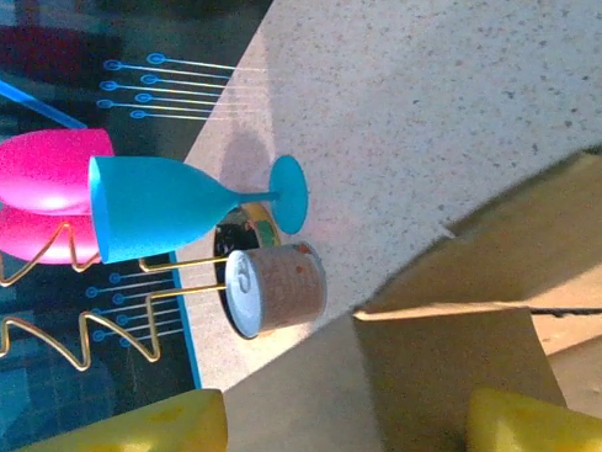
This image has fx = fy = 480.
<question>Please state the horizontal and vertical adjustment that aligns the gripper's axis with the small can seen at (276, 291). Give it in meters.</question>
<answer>0.053 meters left and 0.144 meters down</answer>
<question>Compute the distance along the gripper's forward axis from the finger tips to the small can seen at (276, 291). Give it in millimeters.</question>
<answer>approx. 265 millimeters</answer>
